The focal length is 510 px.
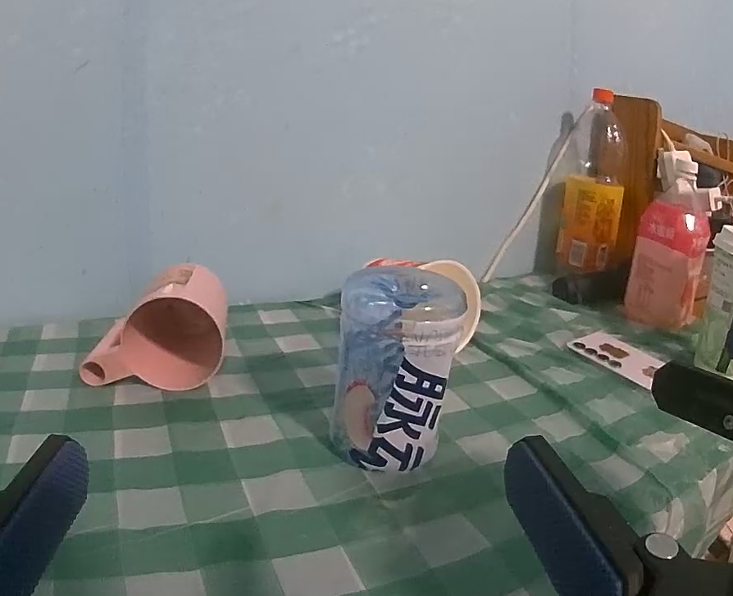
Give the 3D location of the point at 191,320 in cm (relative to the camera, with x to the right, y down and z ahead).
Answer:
(-14.4, 1.9, 39.8)

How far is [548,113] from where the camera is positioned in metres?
0.627

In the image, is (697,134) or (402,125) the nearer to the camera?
(402,125)

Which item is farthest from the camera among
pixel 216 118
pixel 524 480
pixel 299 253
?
pixel 299 253

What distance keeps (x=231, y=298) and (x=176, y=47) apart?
25.7 centimetres

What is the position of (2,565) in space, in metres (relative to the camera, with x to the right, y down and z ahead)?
(-0.058, 0.046, 0.059)

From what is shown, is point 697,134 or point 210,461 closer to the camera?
point 210,461

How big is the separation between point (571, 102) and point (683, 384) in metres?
0.604

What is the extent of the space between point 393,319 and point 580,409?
0.681 ft

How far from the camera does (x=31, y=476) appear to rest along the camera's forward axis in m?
0.077

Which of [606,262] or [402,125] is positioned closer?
[402,125]

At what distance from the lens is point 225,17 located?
0.403m

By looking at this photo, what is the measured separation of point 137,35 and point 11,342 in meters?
0.301

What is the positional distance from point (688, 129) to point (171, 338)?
933 mm

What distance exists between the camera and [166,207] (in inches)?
17.33

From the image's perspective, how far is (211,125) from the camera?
1.425ft

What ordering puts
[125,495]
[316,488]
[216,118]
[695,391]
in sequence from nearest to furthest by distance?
[695,391]
[125,495]
[316,488]
[216,118]

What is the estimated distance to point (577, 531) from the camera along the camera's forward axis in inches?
3.10

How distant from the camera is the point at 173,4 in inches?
14.80

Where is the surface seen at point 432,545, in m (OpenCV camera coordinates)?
(0.037, 0.125, 0.234)

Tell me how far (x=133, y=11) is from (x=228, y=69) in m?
0.107

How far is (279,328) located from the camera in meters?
0.463

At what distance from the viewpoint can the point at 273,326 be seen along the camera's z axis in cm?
46.6
